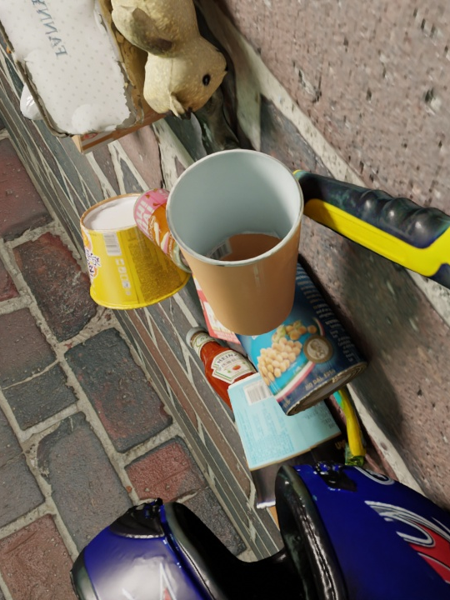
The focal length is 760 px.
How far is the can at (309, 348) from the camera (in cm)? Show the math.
Edges: (296, 267), (363, 370)
Physical size: about 9.5 cm
Size in pixels = sqrt((363 - 296)^2 + (370 - 267)^2) = 123 px
Distance from the camera = focal length * physical size / size in pixels = 760 * 9.5 / 123 = 58.7 cm
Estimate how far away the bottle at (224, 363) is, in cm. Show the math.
Edges: (191, 329), (231, 410)
Physical size: about 12.0 cm
Size in pixels = sqrt((231 - 191)^2 + (410 - 329)^2) = 90 px
Distance from the camera = focal length * physical size / size in pixels = 760 * 12.0 / 90 = 101.3 cm
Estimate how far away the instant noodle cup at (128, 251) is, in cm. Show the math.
Edges: (90, 206), (151, 305)
Physical size: about 15.2 cm
Size in pixels = sqrt((151 - 90)^2 + (305 - 206)^2) = 116 px
Distance from the camera = focal length * physical size / size in pixels = 760 * 15.2 / 116 = 99.6 cm
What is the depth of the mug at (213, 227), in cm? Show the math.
Edges: (237, 148), (237, 334)
Physical size: about 11.8 cm
Size in pixels = 334 - 148 = 186 px
Distance from the camera = focal length * physical size / size in pixels = 760 * 11.8 / 186 = 48.2 cm
